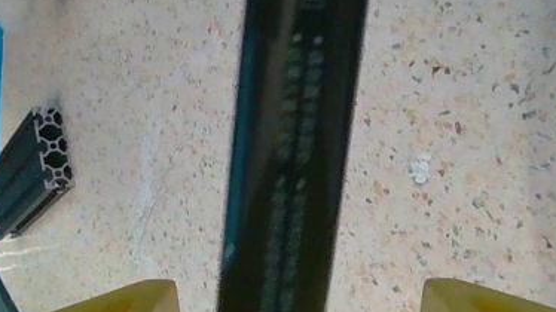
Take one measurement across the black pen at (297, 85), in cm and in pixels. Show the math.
Real span ≈ 1.3 cm
Edge pixels: (238, 77), (356, 93)
Apparent span = sqrt((356 - 238)^2 + (93 - 77)^2) = 119 px
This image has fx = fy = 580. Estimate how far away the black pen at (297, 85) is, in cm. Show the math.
Depth = focal length * real span / apparent span = 580 * 1.3 / 119 = 6.3 cm
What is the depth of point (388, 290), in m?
0.192
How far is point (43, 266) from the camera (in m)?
0.455
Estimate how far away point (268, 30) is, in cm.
5.9
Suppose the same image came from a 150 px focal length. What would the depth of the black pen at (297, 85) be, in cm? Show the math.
Depth = focal length * real span / apparent span = 150 * 1.3 / 119 = 1.6 cm
